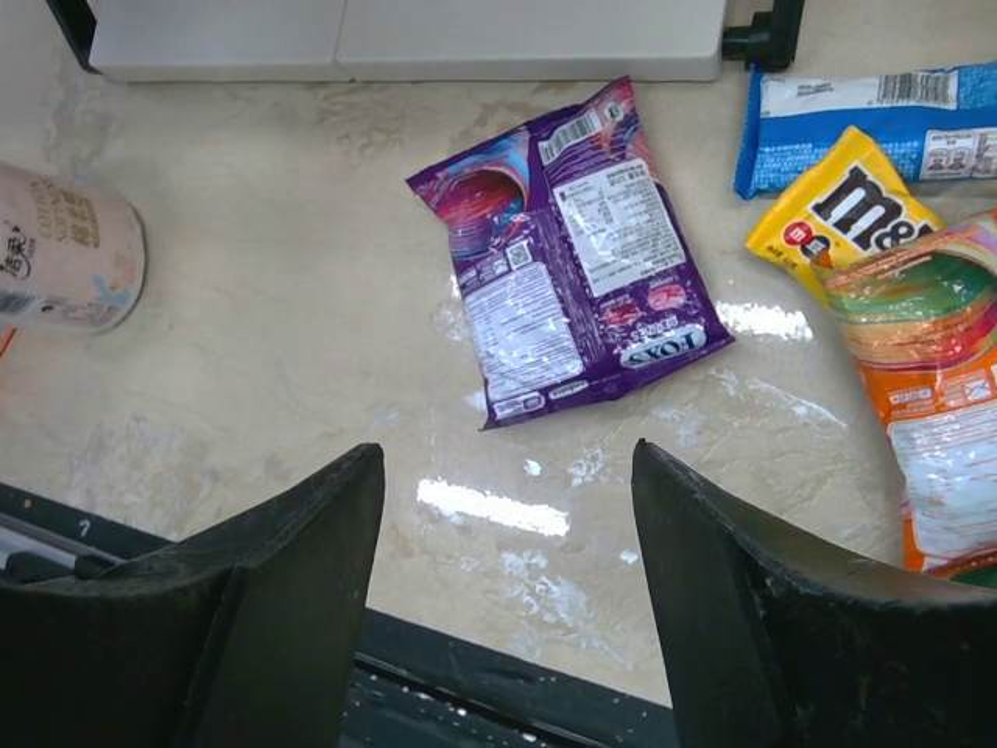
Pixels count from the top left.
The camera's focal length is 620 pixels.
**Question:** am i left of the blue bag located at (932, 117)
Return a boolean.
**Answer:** True

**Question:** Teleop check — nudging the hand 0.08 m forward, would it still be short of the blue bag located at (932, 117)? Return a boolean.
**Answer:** True

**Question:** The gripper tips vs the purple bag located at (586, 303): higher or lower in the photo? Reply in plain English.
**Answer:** The gripper tips are lower in the photo.

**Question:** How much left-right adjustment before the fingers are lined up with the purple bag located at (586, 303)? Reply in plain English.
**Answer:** The off-center distance of the purple bag located at (586, 303) from the gripper centerline is 40 mm to the right.

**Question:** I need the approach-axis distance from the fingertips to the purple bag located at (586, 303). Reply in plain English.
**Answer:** In the pointing direction, the distance still to close between the jaws and the purple bag located at (586, 303) is 150 mm.

